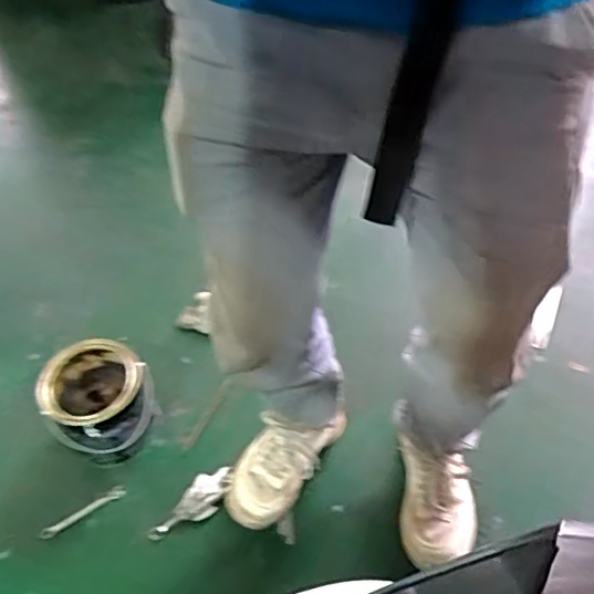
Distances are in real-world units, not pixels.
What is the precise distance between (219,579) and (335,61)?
78.1cm

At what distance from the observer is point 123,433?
40.35 inches

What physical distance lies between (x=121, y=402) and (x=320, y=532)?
0.369 meters

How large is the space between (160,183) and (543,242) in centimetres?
122.7

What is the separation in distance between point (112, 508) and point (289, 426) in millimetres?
327

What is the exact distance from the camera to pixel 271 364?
717 millimetres

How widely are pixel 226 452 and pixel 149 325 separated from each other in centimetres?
57.5

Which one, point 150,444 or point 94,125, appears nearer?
point 150,444

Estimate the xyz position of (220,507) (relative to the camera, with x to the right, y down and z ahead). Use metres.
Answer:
(-0.124, 0.340, 1.023)

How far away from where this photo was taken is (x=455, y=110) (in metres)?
0.518

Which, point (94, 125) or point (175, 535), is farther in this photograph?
point (94, 125)

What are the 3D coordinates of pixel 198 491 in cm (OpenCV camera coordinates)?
(-16.0, 31.6, 102.3)

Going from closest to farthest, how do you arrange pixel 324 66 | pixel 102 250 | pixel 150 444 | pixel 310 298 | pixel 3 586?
1. pixel 324 66
2. pixel 310 298
3. pixel 3 586
4. pixel 150 444
5. pixel 102 250

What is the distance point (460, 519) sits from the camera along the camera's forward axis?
0.966 meters

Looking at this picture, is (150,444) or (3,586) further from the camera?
(150,444)

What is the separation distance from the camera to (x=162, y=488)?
1053 millimetres

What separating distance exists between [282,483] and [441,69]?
67.7cm

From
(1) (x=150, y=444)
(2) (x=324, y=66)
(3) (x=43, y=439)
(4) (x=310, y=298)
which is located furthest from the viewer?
(3) (x=43, y=439)

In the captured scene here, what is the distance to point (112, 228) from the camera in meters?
1.506

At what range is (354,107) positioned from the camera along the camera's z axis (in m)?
0.534

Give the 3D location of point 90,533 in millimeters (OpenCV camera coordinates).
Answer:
(-333, 381, 1004)

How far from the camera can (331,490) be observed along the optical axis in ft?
3.399

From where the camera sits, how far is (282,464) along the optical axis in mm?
982
